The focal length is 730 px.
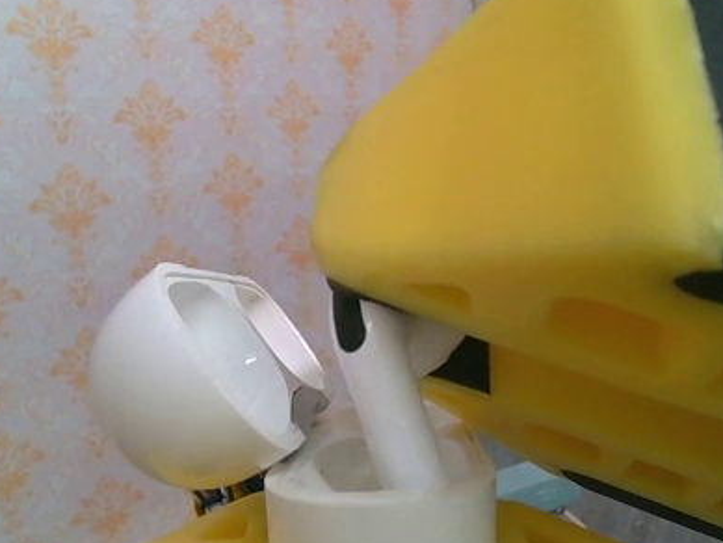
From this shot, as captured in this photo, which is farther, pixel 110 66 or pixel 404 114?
pixel 110 66

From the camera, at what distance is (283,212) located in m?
0.69

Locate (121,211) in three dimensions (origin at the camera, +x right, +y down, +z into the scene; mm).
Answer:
(-188, -47, 578)

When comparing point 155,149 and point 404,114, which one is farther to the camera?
point 155,149

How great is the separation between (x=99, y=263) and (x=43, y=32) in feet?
0.56

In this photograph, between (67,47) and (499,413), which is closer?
(499,413)

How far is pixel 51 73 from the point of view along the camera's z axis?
531 mm

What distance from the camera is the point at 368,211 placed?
0.07 metres

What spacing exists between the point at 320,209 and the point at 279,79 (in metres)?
0.62

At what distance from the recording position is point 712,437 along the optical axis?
0.08 m

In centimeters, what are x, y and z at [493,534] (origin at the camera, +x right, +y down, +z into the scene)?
(1.4, 2.7, 7.5)

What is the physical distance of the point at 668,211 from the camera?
44 mm

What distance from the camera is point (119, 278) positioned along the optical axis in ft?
1.91

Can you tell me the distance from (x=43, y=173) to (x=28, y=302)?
94mm

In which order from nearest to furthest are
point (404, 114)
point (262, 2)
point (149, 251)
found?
1. point (404, 114)
2. point (149, 251)
3. point (262, 2)

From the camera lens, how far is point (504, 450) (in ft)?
2.42

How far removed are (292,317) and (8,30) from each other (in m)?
0.34

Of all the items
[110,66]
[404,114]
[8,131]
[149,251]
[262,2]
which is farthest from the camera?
[262,2]

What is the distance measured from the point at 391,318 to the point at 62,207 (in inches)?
20.87

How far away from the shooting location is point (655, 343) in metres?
0.06

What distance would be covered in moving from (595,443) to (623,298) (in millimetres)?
39

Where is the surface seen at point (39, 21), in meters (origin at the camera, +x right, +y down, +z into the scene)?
(-0.228, -0.177, 0.521)

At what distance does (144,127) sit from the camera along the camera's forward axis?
0.58 meters
